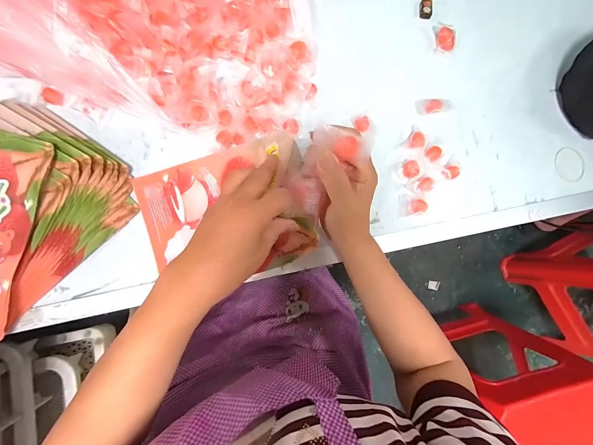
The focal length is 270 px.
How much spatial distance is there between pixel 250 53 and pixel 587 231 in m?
1.184

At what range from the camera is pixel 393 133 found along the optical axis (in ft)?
1.295

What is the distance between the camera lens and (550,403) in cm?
57.1

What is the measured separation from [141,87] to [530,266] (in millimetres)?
1447

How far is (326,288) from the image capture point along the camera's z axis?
1.472ft

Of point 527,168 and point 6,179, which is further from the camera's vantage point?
point 527,168

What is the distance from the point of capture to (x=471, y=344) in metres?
1.115

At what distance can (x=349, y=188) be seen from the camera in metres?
0.258

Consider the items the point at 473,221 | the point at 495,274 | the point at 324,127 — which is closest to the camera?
the point at 324,127

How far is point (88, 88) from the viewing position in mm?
315

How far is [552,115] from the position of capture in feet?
1.337

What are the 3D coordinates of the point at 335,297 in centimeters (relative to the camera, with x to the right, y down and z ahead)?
(6.4, 12.3, 45.1)

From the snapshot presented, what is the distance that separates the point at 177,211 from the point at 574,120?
1.925ft

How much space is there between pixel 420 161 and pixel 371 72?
0.153 metres

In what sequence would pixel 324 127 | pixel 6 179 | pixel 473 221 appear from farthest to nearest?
pixel 473 221
pixel 6 179
pixel 324 127

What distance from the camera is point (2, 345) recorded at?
417mm

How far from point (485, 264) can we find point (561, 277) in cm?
25.6

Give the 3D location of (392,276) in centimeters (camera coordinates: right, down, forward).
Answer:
(11.0, 6.2, 31.3)

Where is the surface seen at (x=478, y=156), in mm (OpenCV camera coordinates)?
(265, -96, 399)

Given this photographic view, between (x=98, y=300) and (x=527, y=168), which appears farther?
(x=527, y=168)

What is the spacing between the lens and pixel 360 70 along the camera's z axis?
40.6 cm

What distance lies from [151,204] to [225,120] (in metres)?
0.143
